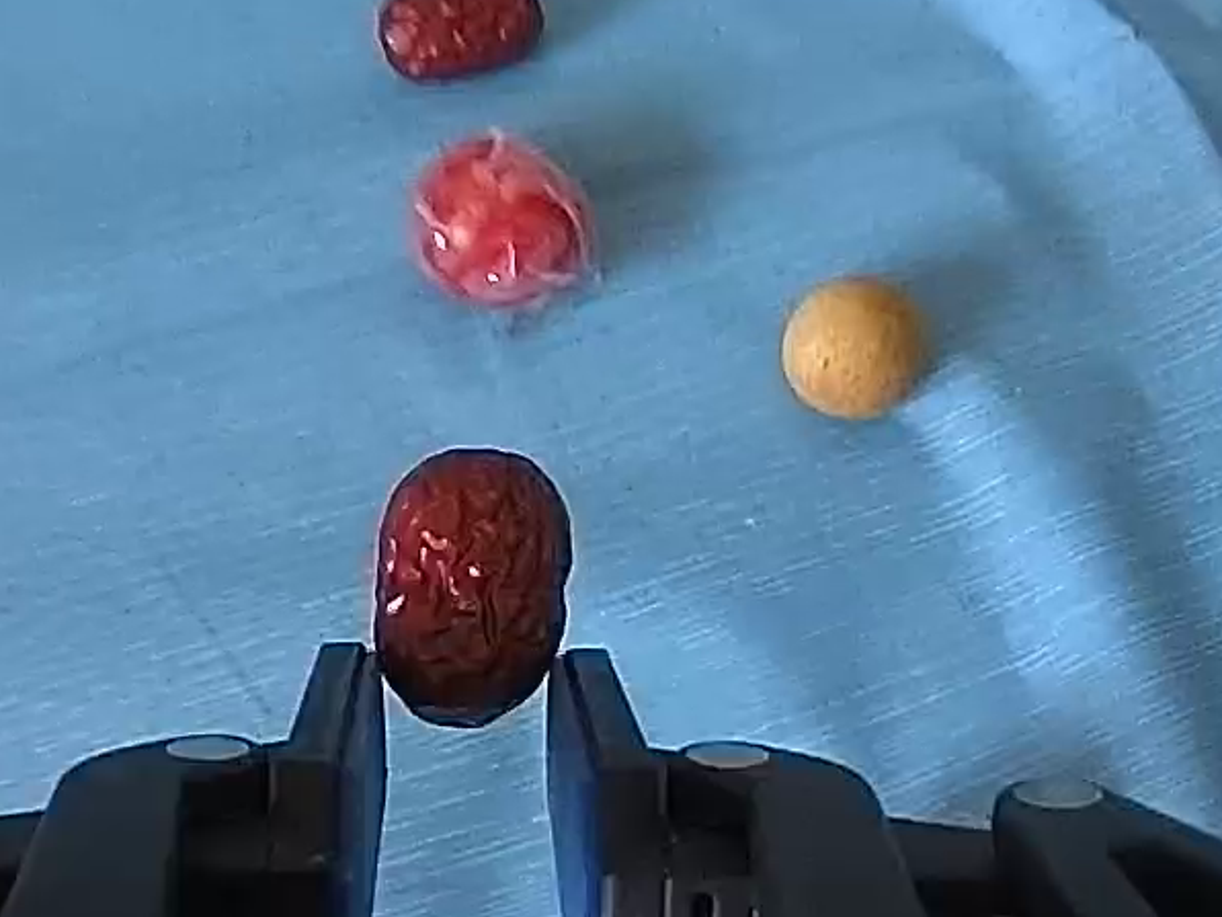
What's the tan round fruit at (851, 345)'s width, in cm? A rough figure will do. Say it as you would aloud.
Three centimetres.
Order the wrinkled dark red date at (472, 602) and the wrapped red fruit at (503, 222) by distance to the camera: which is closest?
The wrinkled dark red date.
